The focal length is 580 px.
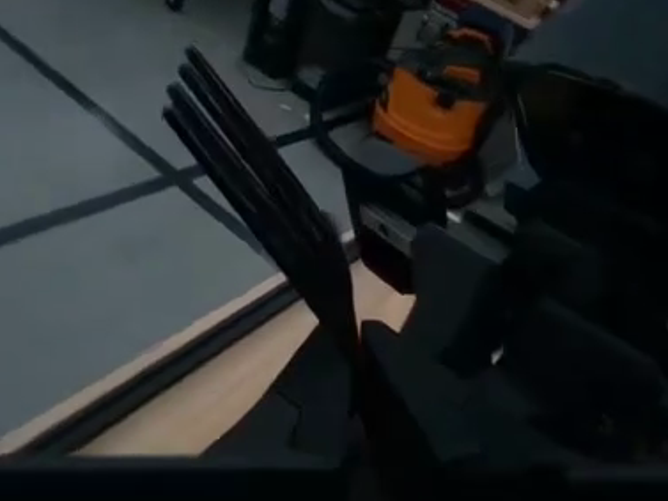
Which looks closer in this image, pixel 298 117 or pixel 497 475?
pixel 497 475

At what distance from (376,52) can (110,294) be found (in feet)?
5.998

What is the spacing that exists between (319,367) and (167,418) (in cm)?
40.1

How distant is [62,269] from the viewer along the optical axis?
1.584 m

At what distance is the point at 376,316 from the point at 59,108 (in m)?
2.009

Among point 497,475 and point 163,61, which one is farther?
point 163,61

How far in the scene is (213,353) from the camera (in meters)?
0.497

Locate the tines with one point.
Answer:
(240,140)

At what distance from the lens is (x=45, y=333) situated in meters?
1.412

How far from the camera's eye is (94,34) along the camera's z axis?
269.4 centimetres

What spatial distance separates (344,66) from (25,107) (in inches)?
55.17

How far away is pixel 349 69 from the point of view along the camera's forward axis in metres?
2.748

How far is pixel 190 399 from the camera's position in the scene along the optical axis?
465 millimetres

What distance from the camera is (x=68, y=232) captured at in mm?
1696

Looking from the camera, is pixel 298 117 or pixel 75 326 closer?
pixel 75 326

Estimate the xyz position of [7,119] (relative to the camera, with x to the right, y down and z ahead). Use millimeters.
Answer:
(-1182, -474, 2018)

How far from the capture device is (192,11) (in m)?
3.290

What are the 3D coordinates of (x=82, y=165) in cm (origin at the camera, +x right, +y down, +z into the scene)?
(-87.8, -29.6, 195.9)
